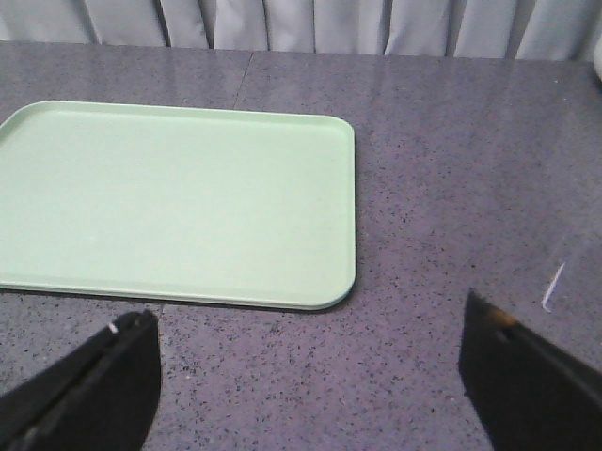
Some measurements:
Let me know the depth of the tray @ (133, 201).
A. 42 cm
B. 348 cm
C. 172 cm
D. 85 cm
Answer: A.
Need the left-right offset of the tray wrt the fingertips.
A. left by 15 cm
B. right by 15 cm
Answer: A.
